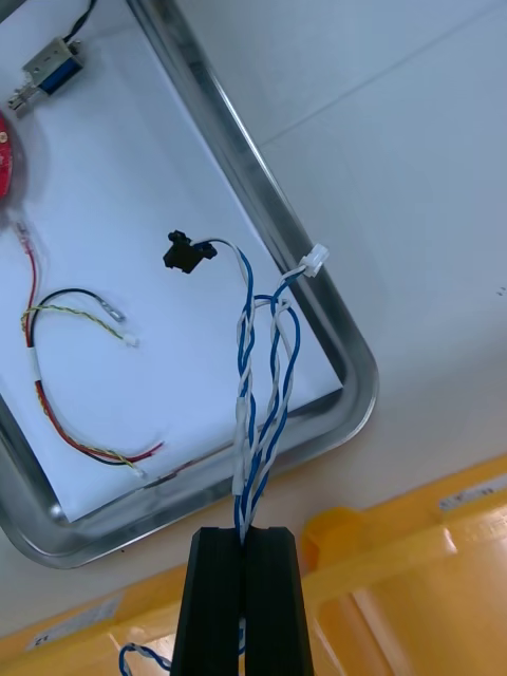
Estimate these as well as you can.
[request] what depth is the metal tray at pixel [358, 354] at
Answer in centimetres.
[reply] 22.2 centimetres.
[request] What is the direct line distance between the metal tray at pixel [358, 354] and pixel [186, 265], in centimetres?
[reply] 11.3 centimetres.
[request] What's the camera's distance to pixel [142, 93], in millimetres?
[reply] 246 millimetres.
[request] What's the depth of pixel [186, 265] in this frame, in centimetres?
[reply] 25.1 centimetres.
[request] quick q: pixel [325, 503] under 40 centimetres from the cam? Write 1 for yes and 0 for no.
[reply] 1
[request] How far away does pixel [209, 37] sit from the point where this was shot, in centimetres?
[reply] 23.9 centimetres.
